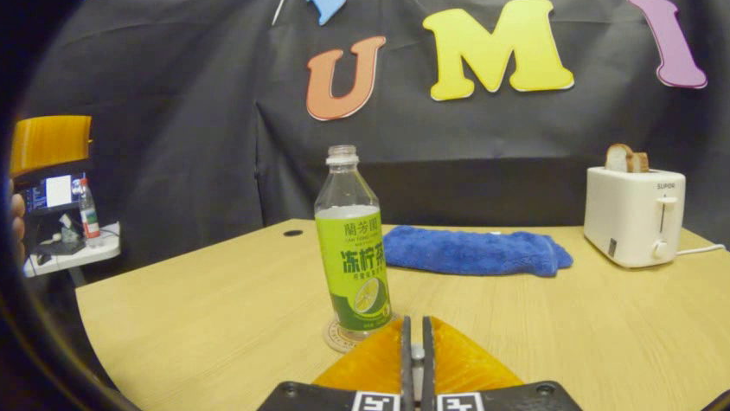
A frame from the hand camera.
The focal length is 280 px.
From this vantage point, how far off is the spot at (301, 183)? Maybe 104.2 centimetres.
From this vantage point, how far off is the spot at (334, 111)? Maybe 86.5 centimetres.
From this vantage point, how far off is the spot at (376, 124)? Maybe 78.3 centimetres.
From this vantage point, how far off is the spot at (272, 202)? Maybe 113.8 centimetres.
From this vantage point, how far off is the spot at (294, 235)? Maybe 80.7 centimetres.
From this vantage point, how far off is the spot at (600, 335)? Maybe 18.1 centimetres.
